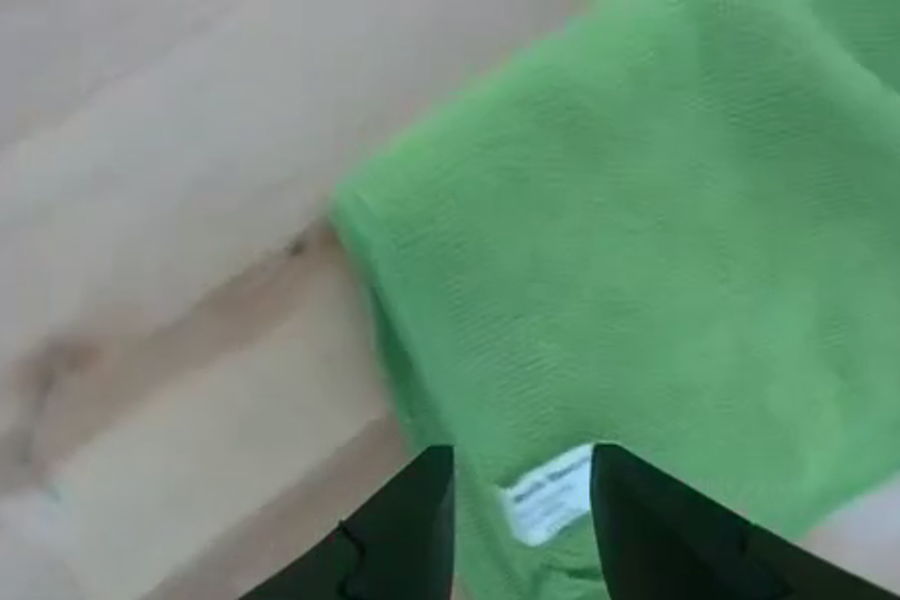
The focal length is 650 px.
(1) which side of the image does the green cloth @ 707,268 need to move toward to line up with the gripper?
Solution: left
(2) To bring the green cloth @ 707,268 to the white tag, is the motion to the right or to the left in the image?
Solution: left
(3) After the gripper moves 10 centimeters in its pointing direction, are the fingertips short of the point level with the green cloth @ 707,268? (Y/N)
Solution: N
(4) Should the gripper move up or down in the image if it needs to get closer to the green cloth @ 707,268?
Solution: up
